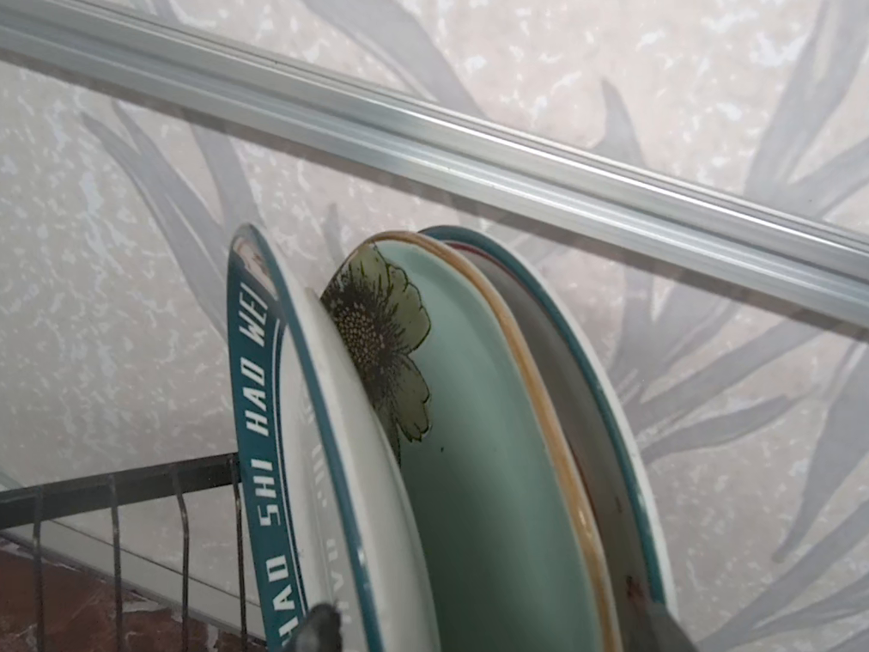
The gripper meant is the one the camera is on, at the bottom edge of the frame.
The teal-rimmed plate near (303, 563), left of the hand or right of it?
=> left
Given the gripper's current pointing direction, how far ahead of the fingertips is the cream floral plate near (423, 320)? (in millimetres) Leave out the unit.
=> 88
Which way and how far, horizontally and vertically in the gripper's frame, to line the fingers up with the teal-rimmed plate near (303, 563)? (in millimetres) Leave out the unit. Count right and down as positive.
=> [-75, 111]
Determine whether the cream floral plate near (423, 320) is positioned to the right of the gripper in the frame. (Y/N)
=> N
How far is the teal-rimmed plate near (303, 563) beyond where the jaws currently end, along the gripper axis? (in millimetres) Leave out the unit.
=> 105
